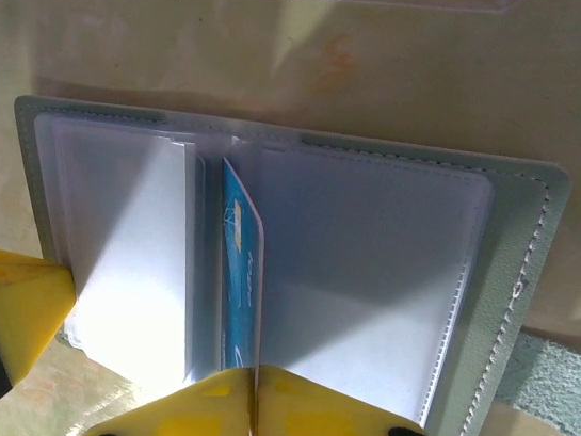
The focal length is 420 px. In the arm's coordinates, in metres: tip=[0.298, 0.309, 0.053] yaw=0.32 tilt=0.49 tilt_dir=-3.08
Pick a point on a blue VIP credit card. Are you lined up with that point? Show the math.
Blue VIP credit card: at (242, 277)
Where the gripper would land: (309, 310)
Error right in the image ≈ -0.011 m
Error up in the image ≈ 0.017 m
Image right, in the arm's axes = (cos(yaw), sin(yaw)) = (cos(0.32), sin(0.32)) = (0.949, 0.315)
Image up, in the arm's axes = (-sin(yaw), cos(yaw)) = (-0.315, 0.949)
Move = error right × image right + error up × image up = -0.011 × (0.949, 0.315) + 0.017 × (-0.315, 0.949) = (-0.016, 0.013) m
New position = tip + move = (0.298, 0.309) + (-0.016, 0.013) = (0.282, 0.322) m
Length of the move = √((-0.016)² + 0.013²) = 0.021 m
Lined up (within 0.02 m)? 0.021 ≥ 0.02, so no
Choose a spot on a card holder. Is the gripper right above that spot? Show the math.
Card holder: at (514, 289)
Where the gripper would land: (309, 310)
Error right in the image ≈ 0.051 m
Error up in the image ≈ 0.016 m
Image right, in the arm's axes = (cos(yaw), sin(yaw)) = (cos(0.32), sin(0.32)) = (0.949, 0.315)
Image up, in the arm's axes = (-sin(yaw), cos(yaw)) = (-0.315, 0.949)
Move = error right × image right + error up × image up = 0.051 × (0.949, 0.315) + 0.016 × (-0.315, 0.949) = (0.043, 0.031) m
New position = tip + move = (0.298, 0.309) + (0.043, 0.031) = (0.341, 0.340) m
Length of the move = √(0.043² + 0.031²) = 0.053 m
Lined up (within 0.02 m)? 0.053 ≥ 0.02, so no
